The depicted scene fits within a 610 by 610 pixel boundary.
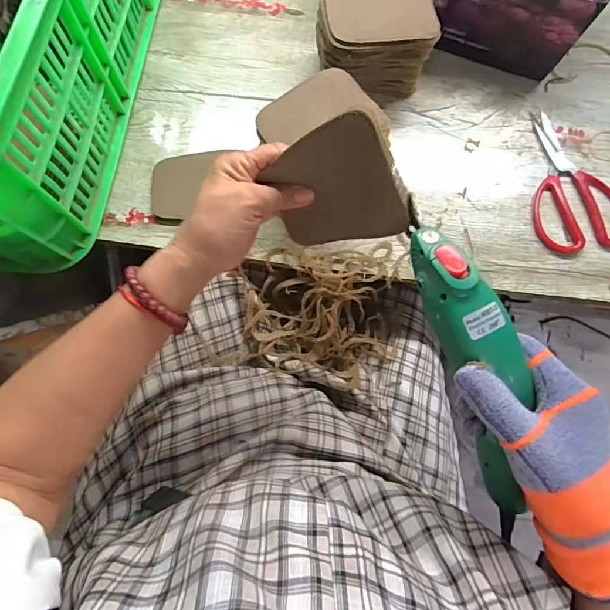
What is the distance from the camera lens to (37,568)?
0.756ft

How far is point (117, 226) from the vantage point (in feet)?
1.516

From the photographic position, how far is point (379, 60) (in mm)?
442

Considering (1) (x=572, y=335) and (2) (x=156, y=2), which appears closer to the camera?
(2) (x=156, y=2)

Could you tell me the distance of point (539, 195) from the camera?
1.596ft

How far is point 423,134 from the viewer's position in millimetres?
505

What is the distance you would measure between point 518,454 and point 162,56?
0.584 meters

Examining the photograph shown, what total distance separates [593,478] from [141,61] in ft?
2.006

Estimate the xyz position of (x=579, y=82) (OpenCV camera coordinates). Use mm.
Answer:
(373, -305, 526)

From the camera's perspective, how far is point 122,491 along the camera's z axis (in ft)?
1.400

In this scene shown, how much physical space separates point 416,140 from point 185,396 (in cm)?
40.8

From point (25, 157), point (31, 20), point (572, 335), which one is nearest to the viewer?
point (31, 20)

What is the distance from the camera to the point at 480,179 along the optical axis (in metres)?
0.494

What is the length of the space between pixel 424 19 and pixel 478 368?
39.1cm

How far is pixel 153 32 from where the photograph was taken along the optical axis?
0.519m

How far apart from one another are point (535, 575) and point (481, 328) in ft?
0.519

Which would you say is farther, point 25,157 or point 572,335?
point 572,335

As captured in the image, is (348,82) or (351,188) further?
(348,82)

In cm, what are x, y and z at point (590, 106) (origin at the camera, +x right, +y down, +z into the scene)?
(37.9, -26.6, 51.7)

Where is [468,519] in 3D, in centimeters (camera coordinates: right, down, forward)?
(11.7, 14.8, 31.7)

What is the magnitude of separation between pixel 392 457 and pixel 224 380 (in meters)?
0.198

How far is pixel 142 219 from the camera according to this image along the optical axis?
469 mm

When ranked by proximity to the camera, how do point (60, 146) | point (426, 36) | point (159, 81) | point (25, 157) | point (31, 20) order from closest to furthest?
point (31, 20) < point (25, 157) < point (60, 146) < point (426, 36) < point (159, 81)
